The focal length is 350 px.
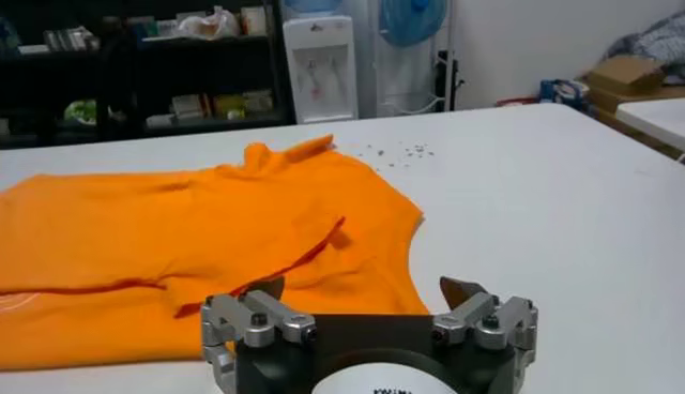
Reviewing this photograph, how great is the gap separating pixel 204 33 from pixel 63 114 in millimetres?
889

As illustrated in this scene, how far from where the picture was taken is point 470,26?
1837mm

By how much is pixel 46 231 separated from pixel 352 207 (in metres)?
0.342

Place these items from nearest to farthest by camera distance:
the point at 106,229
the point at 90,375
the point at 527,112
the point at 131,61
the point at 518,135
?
the point at 90,375
the point at 106,229
the point at 518,135
the point at 527,112
the point at 131,61

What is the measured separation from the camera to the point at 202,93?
6.098 ft

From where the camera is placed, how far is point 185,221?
38.3 cm

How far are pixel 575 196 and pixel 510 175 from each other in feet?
0.235

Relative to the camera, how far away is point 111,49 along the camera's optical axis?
44.00 inches

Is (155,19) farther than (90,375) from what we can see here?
Yes

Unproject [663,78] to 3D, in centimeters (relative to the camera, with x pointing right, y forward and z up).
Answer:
(150.2, 165.2, 56.7)

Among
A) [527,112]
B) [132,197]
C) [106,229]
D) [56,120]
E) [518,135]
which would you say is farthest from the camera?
[56,120]

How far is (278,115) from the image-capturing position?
1745mm

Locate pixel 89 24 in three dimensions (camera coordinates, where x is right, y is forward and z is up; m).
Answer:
(-0.868, 1.173, 0.588)

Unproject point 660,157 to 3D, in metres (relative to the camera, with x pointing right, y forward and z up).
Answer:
(0.374, 0.414, 0.048)

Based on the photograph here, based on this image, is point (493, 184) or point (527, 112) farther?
point (527, 112)

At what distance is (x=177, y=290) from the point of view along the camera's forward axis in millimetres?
287

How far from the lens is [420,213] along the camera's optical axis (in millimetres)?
354

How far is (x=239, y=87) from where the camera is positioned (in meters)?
1.879

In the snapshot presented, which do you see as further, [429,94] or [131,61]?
[429,94]

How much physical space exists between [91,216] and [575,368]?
0.489 meters

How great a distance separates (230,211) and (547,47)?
2123 mm

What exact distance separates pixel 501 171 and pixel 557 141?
0.125 metres

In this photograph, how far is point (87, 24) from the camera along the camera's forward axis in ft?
3.839
